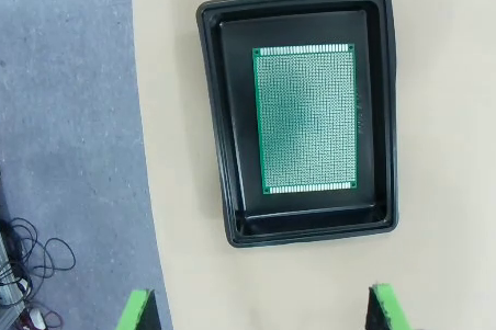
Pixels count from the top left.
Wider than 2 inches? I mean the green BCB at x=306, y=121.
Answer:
yes
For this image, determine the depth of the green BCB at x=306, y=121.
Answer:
31.2 centimeters
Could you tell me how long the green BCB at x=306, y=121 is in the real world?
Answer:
11.9 centimeters
